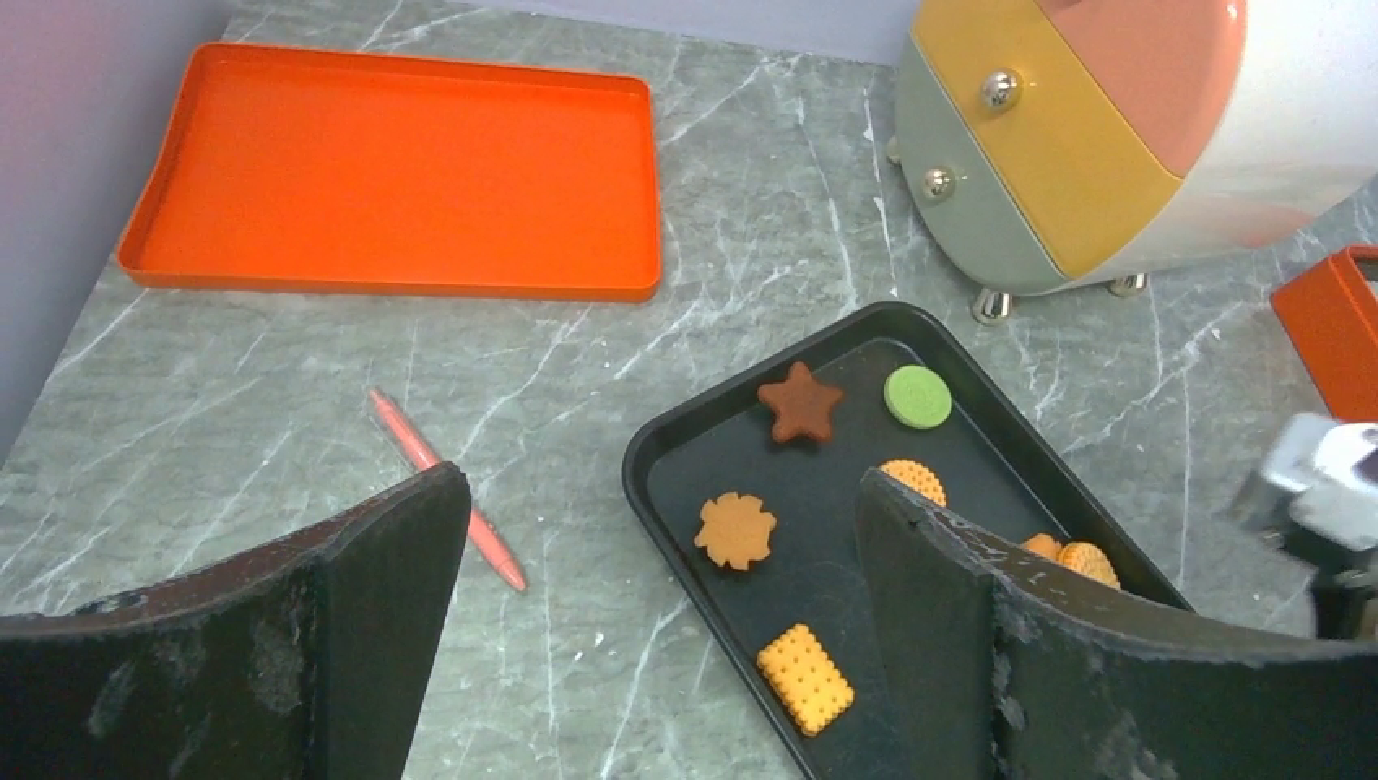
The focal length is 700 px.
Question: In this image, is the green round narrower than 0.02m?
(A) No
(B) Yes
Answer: (A)

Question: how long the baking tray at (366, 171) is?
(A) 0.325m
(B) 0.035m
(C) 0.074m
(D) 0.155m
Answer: (A)

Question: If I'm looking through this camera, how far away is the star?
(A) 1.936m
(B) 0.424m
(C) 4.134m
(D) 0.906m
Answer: (B)

